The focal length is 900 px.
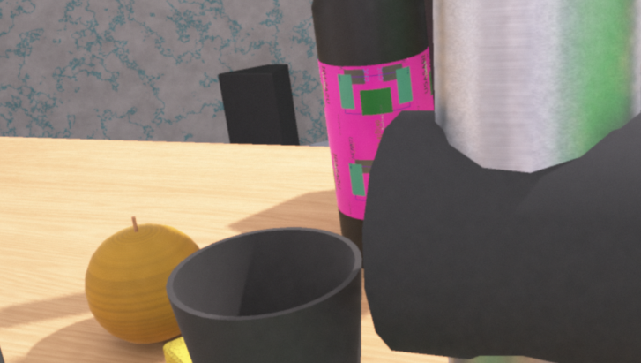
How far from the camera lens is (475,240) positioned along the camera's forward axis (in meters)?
0.30

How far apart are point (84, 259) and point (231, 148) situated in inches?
9.99

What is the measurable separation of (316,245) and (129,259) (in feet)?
0.52

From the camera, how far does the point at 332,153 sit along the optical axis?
636 millimetres

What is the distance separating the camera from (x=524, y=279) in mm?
301

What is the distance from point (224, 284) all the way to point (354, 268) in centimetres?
8.1

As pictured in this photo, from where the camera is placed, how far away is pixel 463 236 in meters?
0.31

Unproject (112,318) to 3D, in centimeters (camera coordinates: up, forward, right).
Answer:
(-8.5, 55.9, -12.9)

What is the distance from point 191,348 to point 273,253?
7.5cm

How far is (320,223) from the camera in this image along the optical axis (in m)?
0.74

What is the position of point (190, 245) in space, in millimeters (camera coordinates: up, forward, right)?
(-41, 580, -83)

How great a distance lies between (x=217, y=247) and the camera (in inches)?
17.64

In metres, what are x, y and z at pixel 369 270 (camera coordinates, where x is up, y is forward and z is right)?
(-0.032, 0.323, 0.018)

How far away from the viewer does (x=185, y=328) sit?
15.58 inches

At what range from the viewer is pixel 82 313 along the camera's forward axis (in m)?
0.64

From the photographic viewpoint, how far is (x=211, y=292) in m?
0.45

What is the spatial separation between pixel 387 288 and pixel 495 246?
0.04 metres
